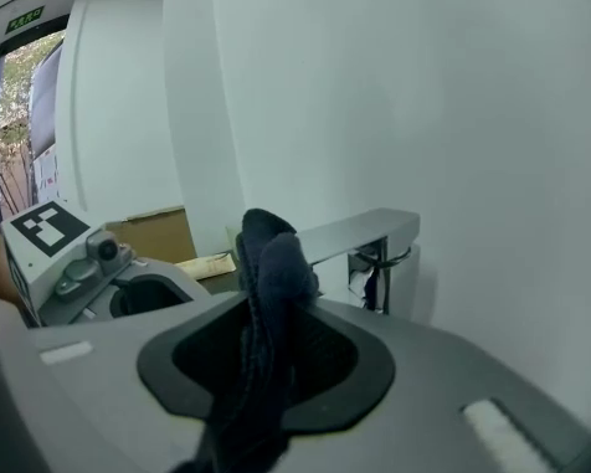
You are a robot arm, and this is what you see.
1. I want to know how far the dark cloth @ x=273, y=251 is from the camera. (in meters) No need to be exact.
0.10m
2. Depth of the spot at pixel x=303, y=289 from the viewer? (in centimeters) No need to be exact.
10cm
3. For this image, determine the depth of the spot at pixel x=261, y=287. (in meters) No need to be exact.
0.10m
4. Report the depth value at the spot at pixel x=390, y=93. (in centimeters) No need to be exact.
14cm
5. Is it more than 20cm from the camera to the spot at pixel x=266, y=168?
yes
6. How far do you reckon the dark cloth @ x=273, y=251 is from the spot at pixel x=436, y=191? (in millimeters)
150mm
